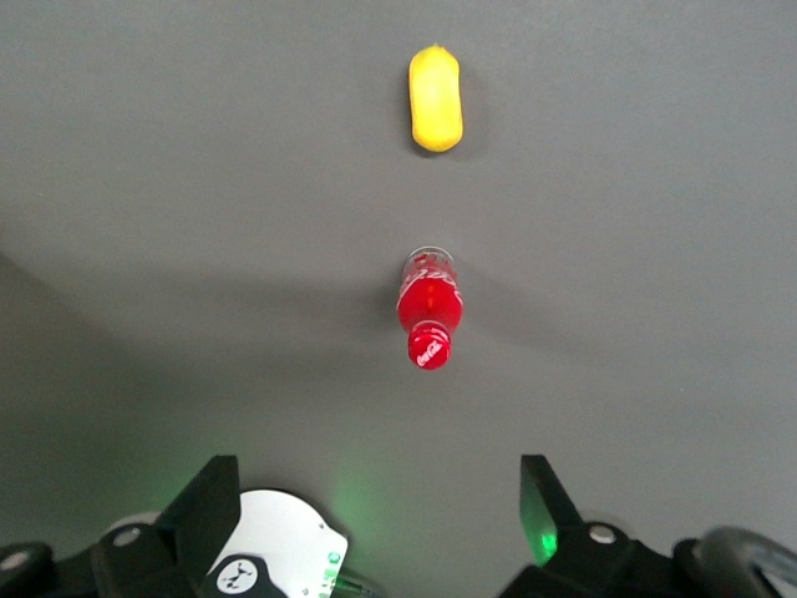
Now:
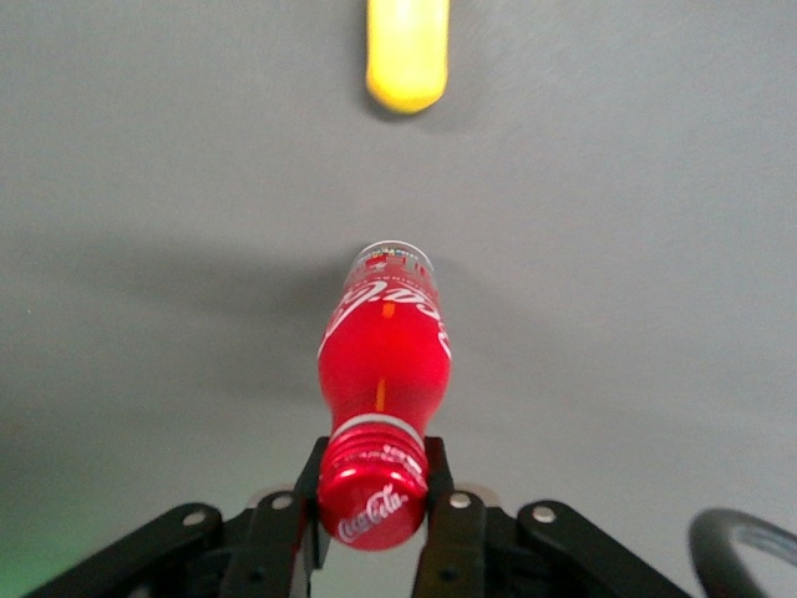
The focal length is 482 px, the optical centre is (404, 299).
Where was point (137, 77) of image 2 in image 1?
[265, 146]
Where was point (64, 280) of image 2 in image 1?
[222, 281]
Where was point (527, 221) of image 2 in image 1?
[530, 214]
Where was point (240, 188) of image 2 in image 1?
[333, 210]
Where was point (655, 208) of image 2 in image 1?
[623, 196]
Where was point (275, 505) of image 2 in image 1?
on the gripper
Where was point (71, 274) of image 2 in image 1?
[226, 277]
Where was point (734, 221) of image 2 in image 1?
[684, 199]
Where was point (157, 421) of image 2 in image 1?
[283, 375]
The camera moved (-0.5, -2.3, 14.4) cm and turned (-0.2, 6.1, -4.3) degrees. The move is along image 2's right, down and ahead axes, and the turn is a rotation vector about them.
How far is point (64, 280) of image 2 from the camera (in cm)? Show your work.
Match in image 1: (222, 281)
Lens distortion: small
With the camera's turn undone = (222, 281) rotated by (0.2, -6.1, 4.3) degrees = (163, 262)
Disparity in x = 163 - 64 = 99 px
Pixels from centre = 163 - 404 = -241 px
Depth = (focal length · move right - pixels from centre · move ahead) / disparity = (482 · (-0.5) - (-241) · 14.4) / 99 = (-241 - (-3470.4)) / 99 = 3229.4 / 99 = 32.6 cm
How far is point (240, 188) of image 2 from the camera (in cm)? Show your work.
Match in image 1: (333, 210)
Lens distortion: small
With the camera's turn undone = (333, 210) rotated by (0.2, -6.1, 4.3) degrees = (287, 199)
Disparity in x = 287 - 240 = 47 px
Pixels from centre = 287 - 404 = -117 px
Depth = (focal length · move right - pixels from centre · move ahead) / disparity = (482 · (-0.5) - (-117) · 14.4) / 47 = (-241 - (-1684.8)) / 47 = 1443.8 / 47 = 30.7 cm
